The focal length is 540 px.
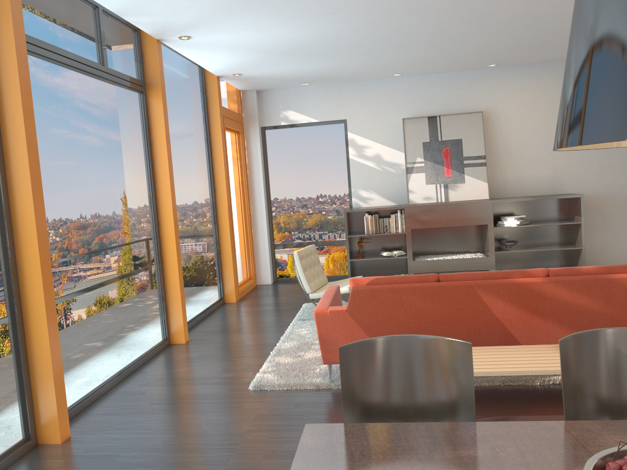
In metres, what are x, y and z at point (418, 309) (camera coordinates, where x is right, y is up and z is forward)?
(0.76, -0.58, 3.94)

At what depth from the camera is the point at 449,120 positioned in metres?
8.30

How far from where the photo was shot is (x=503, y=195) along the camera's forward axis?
332 inches

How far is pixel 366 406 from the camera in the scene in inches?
80.0

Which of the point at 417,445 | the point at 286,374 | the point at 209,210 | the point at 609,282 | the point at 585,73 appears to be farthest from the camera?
the point at 209,210

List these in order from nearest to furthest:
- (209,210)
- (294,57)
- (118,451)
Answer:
1. (118,451)
2. (294,57)
3. (209,210)

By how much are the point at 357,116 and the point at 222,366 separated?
16.6ft

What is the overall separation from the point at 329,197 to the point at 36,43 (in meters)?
5.58

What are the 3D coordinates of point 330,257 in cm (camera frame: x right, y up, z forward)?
(29, -45, 896)

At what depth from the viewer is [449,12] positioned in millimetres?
5307

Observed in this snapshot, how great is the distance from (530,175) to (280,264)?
420 centimetres

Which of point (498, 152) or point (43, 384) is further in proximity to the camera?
point (498, 152)

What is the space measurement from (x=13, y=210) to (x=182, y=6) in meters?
2.25

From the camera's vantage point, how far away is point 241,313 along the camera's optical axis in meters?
6.94

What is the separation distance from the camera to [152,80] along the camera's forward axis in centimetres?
552

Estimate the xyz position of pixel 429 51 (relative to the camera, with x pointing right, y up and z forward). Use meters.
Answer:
(1.47, 2.27, 6.90)

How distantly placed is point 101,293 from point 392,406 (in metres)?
3.23

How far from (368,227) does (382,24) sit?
332cm

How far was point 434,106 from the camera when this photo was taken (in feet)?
27.7

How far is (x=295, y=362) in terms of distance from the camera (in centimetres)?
474

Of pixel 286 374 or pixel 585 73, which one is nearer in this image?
pixel 585 73

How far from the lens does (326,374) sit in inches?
173

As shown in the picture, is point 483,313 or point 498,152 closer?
point 483,313
